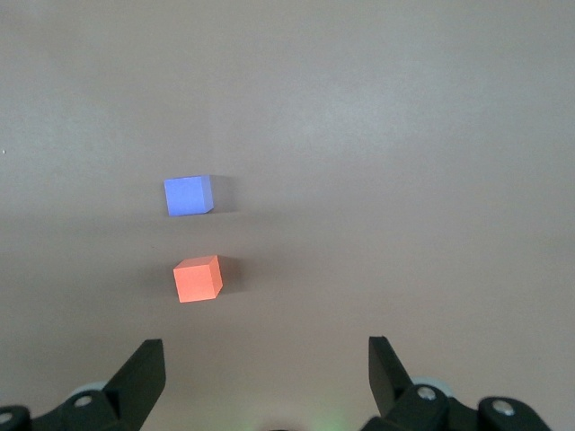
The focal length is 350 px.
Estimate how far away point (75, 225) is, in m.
0.629
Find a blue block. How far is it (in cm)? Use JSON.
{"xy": [189, 193], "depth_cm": 55.1}
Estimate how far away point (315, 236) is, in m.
0.625
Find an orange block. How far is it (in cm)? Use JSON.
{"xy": [199, 277], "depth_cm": 57.9}
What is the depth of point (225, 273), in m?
0.640
